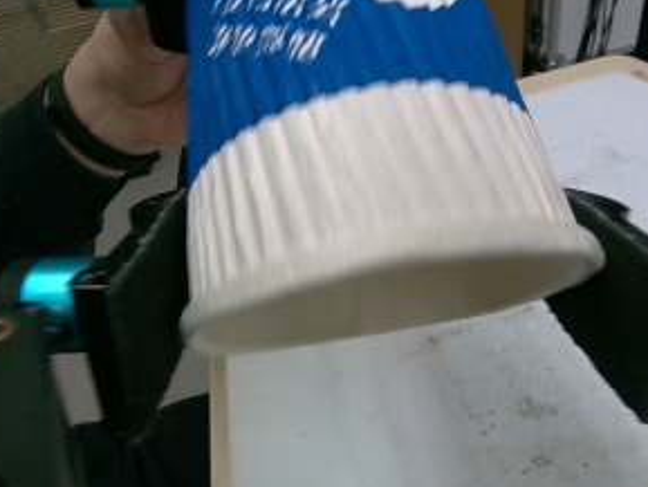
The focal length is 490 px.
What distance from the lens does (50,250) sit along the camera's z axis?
12.10 inches

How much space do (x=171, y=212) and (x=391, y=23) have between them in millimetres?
53

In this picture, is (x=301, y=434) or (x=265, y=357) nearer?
(x=301, y=434)

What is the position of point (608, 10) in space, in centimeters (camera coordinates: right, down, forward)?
(69.7, -57.2, 117.4)

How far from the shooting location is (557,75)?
0.622m

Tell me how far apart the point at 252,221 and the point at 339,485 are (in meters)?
0.230

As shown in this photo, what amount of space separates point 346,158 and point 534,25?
2225mm

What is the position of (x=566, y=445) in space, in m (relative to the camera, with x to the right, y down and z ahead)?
(0.126, 0.105, 0.250)

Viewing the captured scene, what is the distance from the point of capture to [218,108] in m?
0.081

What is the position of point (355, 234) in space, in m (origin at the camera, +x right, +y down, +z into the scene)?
(0.004, -0.001, 0.065)

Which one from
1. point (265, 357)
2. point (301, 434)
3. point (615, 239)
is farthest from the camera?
point (265, 357)

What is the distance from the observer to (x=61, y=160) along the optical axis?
0.888 ft

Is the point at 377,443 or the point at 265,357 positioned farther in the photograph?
the point at 265,357

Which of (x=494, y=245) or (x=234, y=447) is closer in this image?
(x=494, y=245)

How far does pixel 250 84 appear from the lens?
0.078m

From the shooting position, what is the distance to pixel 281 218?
0.228ft

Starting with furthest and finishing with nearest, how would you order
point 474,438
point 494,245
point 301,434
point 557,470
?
point 301,434, point 474,438, point 557,470, point 494,245

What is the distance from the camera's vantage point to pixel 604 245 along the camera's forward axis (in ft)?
0.299

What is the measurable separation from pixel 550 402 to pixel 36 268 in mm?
270

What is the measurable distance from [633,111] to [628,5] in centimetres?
114.8

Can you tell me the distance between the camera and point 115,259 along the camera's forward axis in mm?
83

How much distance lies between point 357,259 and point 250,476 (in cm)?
25.1

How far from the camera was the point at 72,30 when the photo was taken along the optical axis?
90.51 inches
